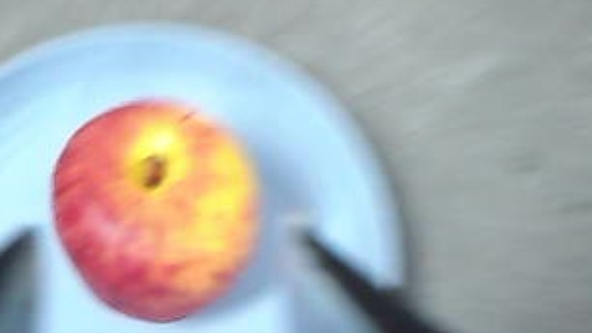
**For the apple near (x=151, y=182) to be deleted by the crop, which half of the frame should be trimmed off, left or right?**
left

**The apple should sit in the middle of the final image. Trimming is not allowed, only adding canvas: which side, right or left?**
left

